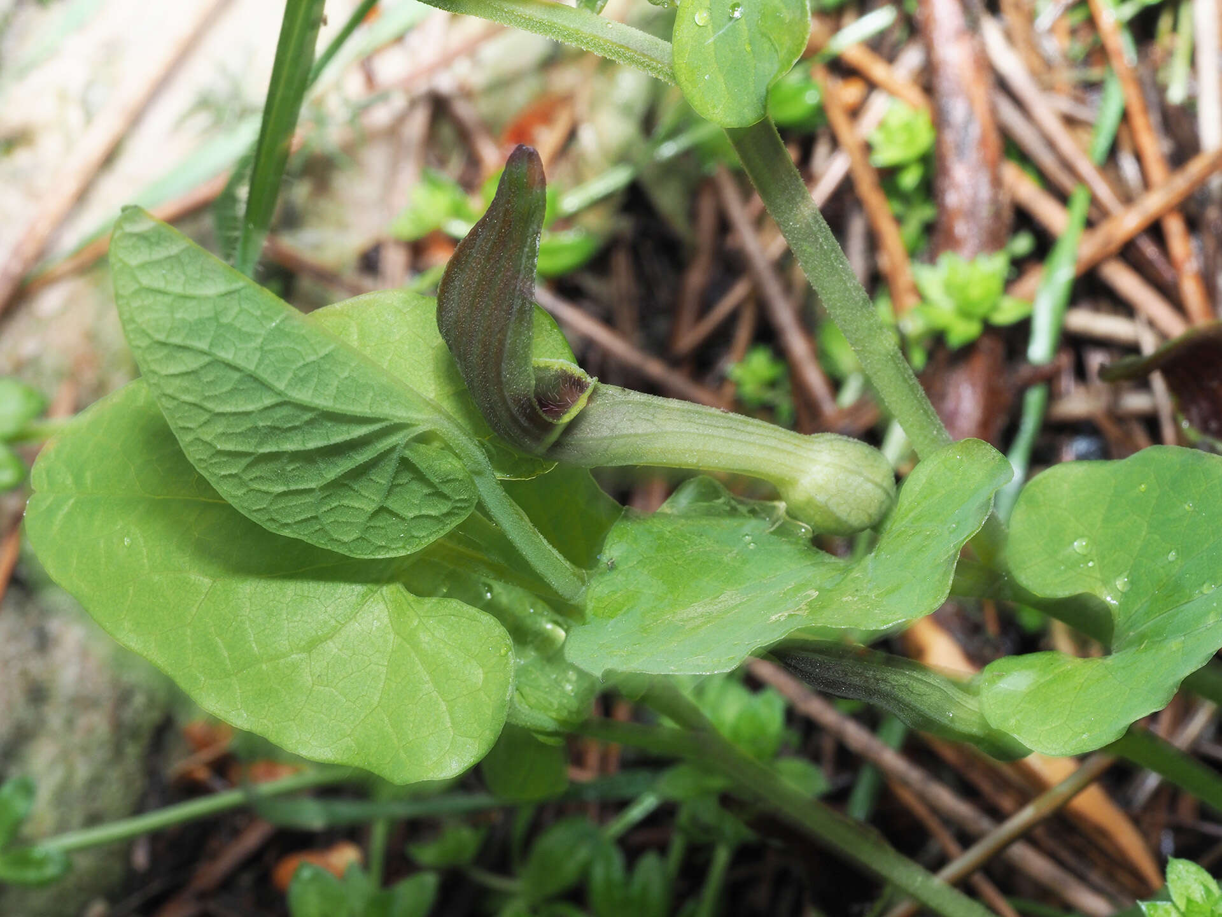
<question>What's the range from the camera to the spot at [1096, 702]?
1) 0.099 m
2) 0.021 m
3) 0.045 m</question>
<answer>1</answer>
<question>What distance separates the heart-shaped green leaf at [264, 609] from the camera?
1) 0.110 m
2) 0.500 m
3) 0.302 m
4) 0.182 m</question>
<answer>1</answer>
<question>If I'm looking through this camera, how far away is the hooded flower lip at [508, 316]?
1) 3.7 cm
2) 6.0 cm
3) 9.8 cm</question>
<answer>3</answer>
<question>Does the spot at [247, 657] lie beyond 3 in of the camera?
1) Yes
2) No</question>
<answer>1</answer>
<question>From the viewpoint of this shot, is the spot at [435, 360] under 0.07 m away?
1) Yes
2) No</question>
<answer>2</answer>
